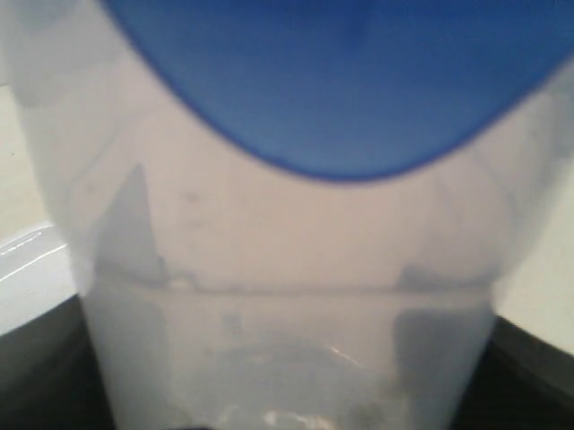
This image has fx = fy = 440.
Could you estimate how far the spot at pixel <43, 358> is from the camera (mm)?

It's about 78mm away.

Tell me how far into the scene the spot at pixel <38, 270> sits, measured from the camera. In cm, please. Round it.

Its depth is about 24cm.

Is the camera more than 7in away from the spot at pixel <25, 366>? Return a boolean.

false

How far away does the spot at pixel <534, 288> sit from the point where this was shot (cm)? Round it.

That's 25cm.

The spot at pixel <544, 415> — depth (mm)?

Roughly 76mm.

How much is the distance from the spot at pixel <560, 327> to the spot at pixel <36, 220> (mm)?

About 302mm, straight-line.

